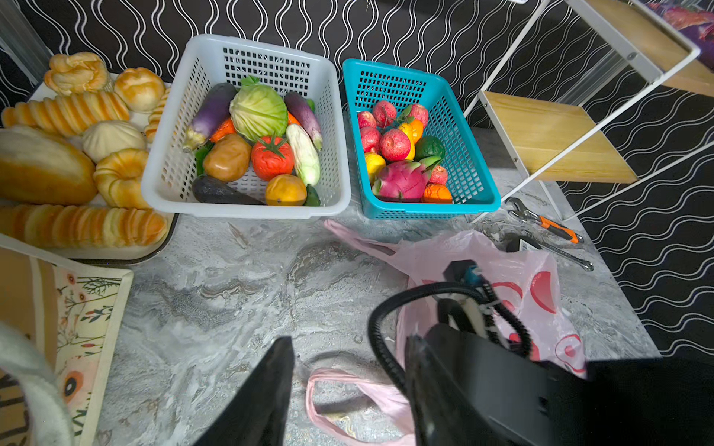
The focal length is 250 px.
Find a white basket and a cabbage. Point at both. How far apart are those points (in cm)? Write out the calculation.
White basket: at (247, 210), depth: about 31.8 cm
Cabbage: at (258, 112), depth: about 42.2 cm
Gap in the image plane: about 15.7 cm
Depth gap = 42.2 - 31.8 = 10.4 cm
Distance = sqrt(gap in the image plane^2 + depth gap^2) = sqrt(15.7^2 + 10.4^2) = 18.8 cm
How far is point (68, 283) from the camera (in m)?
0.28
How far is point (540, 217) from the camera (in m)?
0.60
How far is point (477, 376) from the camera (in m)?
0.14
